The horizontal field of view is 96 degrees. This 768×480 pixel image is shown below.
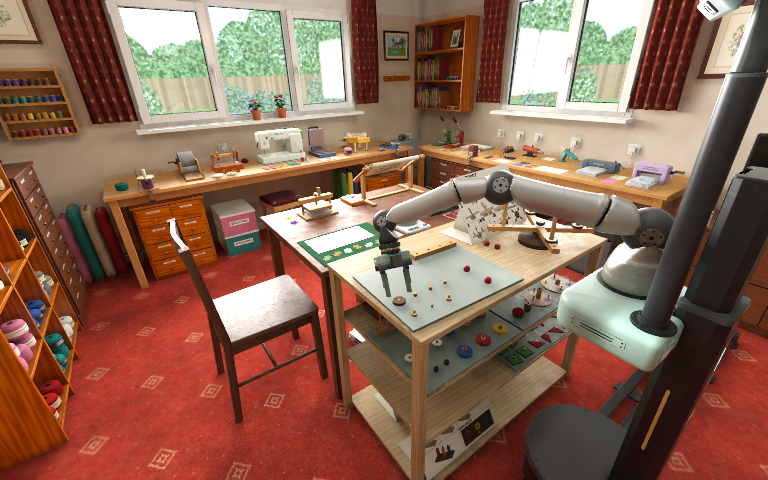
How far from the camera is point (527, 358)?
1500mm

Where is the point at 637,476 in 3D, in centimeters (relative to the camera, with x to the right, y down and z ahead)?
(74.6, 69.6, 101.7)

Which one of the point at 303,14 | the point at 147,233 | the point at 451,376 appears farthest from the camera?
the point at 303,14

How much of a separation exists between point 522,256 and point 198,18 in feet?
10.398

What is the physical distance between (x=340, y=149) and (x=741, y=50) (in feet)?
11.436

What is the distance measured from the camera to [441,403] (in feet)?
4.322

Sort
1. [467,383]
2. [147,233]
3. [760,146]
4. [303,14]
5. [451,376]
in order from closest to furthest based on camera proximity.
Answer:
[451,376] < [467,383] < [760,146] < [147,233] < [303,14]

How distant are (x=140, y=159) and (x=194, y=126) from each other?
1.755ft

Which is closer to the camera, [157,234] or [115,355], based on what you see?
[115,355]

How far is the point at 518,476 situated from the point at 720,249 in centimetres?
115.0

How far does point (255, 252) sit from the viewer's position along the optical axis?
3.272 m

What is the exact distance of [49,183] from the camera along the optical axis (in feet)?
8.767

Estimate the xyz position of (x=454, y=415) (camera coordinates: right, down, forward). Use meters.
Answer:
(0.259, 0.645, 1.269)

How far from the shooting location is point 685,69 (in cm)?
231.0

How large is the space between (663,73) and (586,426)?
2445 millimetres

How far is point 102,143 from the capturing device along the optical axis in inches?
109.29

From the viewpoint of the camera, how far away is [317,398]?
1755 mm

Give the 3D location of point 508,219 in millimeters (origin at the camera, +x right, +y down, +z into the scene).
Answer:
(590, -97, 1639)

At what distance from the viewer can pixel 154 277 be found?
2.900 meters

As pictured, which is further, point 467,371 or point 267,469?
point 267,469

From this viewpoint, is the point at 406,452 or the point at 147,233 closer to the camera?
the point at 406,452

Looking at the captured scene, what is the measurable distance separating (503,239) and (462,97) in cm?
266.5

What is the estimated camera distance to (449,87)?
402.5 cm
